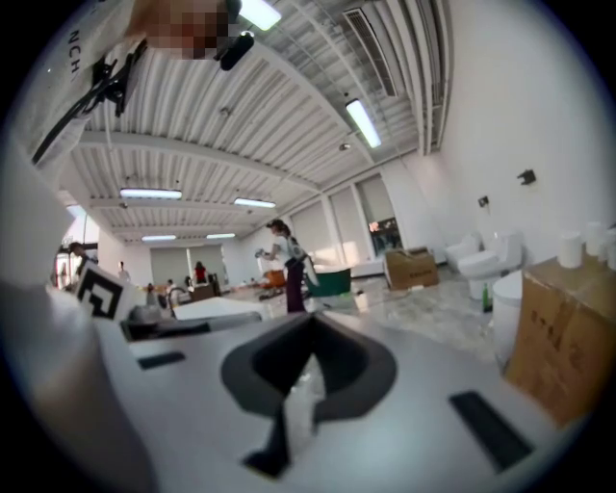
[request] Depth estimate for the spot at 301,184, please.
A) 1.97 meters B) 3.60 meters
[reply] B
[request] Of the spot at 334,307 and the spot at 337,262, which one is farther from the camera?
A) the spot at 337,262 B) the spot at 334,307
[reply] A
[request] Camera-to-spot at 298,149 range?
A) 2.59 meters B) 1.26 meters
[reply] A
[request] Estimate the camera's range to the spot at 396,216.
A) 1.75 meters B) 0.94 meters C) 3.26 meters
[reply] C
